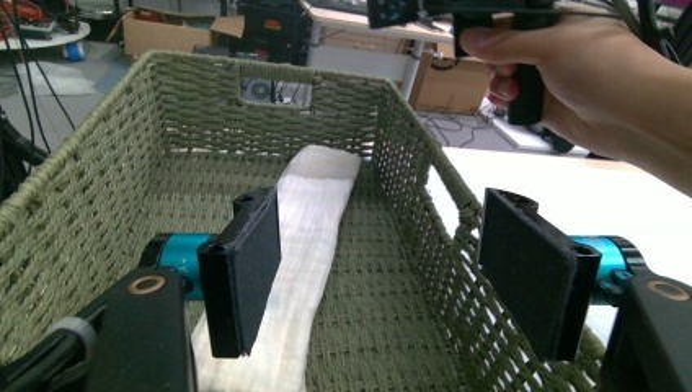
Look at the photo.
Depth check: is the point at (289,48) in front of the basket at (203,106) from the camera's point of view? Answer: No
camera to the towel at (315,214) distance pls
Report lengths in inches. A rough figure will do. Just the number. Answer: 14
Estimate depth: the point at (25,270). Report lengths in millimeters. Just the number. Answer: 170
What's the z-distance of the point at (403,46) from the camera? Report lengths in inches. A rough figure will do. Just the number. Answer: 87
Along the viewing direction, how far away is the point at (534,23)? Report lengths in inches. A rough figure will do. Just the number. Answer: 9
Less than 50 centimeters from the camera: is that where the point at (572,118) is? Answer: Yes
